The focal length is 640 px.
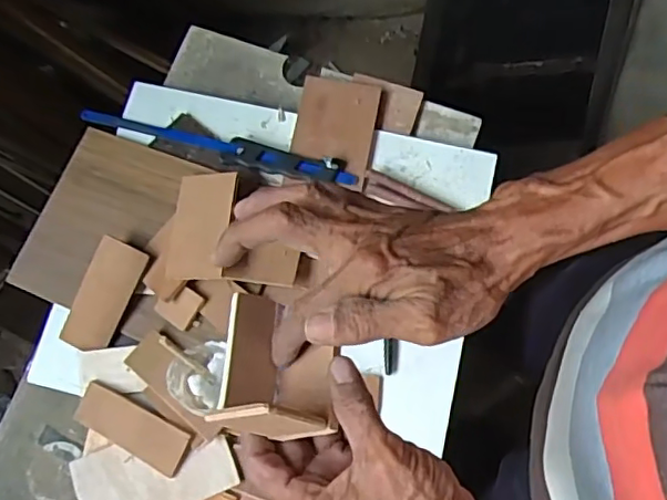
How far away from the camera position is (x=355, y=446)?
33.7 centimetres

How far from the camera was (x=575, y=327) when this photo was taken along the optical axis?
18.68 inches

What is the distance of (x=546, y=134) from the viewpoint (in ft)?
4.212

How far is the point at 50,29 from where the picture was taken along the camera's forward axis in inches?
36.73

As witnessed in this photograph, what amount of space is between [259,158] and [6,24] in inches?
19.61

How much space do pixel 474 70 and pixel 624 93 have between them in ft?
0.746

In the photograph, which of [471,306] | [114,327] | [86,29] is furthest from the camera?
[86,29]

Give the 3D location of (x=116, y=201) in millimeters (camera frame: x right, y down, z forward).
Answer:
(-220, -49, 652)

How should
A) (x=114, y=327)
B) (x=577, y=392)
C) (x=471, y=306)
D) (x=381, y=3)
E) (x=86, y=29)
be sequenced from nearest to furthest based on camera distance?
(x=471, y=306)
(x=577, y=392)
(x=114, y=327)
(x=86, y=29)
(x=381, y=3)

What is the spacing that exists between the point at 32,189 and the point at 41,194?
0.019 metres

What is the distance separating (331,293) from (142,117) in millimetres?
432

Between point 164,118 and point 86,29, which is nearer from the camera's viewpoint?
point 164,118

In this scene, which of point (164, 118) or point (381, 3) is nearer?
point (164, 118)

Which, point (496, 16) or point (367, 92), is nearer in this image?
point (367, 92)

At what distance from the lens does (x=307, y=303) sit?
349 mm

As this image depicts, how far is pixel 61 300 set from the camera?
633 mm

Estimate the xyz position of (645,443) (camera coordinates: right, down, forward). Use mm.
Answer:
(163, 101, 335)

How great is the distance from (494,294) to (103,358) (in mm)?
413

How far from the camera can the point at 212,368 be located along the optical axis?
58.7cm

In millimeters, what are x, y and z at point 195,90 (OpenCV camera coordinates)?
(-150, -174, 695)

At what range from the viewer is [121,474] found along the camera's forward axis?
22.85 inches

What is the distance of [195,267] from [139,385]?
0.123 meters

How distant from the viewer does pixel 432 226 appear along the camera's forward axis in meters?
0.350
